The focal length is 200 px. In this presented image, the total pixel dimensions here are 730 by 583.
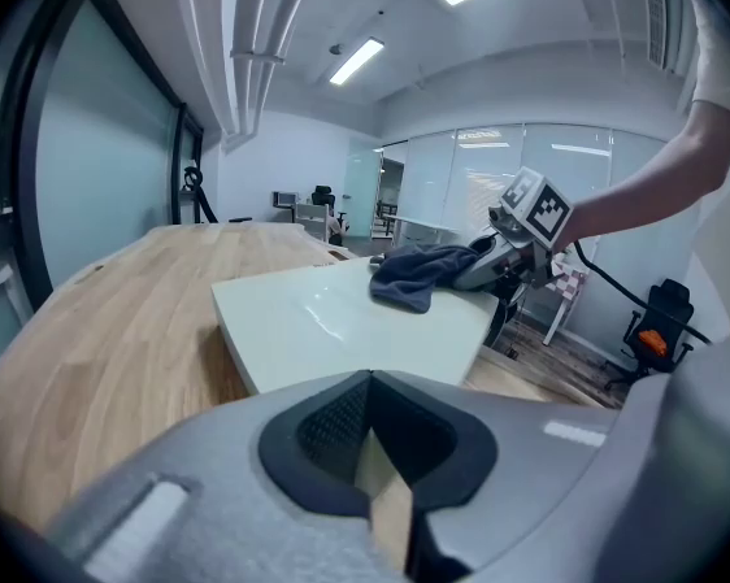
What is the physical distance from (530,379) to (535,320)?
8.547 ft

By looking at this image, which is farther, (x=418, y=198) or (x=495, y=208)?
(x=418, y=198)

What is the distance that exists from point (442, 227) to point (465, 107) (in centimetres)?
216.1

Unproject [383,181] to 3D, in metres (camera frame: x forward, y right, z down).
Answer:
(4.543, 0.477, -2.830)

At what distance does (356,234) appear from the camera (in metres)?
4.678

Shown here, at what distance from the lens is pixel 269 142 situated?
2.803 meters

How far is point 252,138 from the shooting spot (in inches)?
102.93

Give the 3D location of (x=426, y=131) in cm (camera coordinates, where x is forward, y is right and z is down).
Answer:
(289.8, 115.8, -299.2)

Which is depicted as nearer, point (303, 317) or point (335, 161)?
point (303, 317)

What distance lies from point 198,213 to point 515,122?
14.975 feet

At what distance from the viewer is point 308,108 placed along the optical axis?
2844mm

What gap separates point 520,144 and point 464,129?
1.015 metres

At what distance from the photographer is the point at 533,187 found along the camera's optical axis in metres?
0.166

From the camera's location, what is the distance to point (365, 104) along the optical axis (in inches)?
131.72

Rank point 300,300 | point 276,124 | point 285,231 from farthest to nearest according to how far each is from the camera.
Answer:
1. point 276,124
2. point 285,231
3. point 300,300

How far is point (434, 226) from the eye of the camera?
266.6cm

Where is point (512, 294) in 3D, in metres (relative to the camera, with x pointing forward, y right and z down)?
(0.276, 0.241, 0.008)

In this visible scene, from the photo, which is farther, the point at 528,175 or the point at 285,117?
the point at 285,117

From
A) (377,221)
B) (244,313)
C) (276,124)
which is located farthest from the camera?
(377,221)

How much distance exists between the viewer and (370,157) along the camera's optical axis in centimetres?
402.9

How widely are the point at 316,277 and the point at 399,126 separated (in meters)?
4.823

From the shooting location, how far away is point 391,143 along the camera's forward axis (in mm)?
3719

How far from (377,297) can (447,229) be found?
115.37 inches
